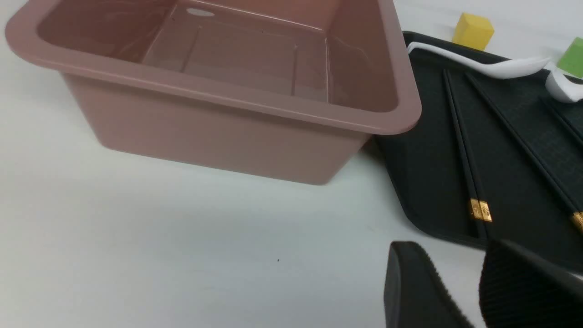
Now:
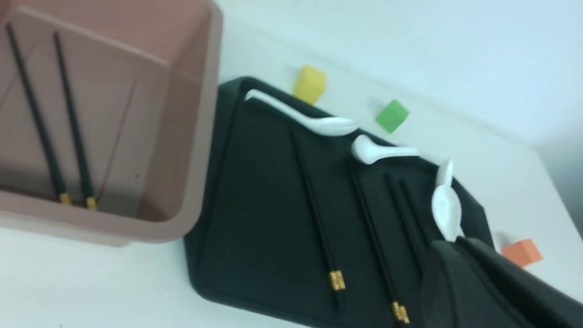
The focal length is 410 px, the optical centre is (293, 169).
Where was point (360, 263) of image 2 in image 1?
out of view
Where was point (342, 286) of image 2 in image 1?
out of view
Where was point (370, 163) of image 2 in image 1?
[575, 100]
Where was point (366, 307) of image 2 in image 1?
out of view
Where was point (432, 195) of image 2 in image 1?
out of view
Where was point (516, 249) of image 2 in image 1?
out of view
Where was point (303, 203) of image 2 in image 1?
[507, 145]
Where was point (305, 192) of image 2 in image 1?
[506, 134]
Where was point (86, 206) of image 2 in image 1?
hidden
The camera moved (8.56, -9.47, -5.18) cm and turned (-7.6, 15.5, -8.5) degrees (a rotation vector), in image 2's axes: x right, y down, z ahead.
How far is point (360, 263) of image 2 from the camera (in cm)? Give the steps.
Same point in image 1: out of view, so can't triangulate
Depth ≈ 47.0 cm
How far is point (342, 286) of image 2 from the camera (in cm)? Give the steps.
Same point in image 1: out of view, so can't triangulate
Depth ≈ 43.5 cm
